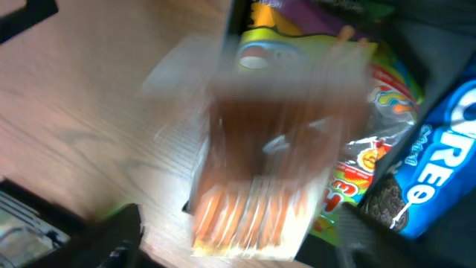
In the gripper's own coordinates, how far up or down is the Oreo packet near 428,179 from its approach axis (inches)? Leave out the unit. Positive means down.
1.1
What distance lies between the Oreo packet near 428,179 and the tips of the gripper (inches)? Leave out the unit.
6.1
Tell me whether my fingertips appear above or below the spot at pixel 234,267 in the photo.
above
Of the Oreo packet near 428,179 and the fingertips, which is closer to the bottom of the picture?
the fingertips
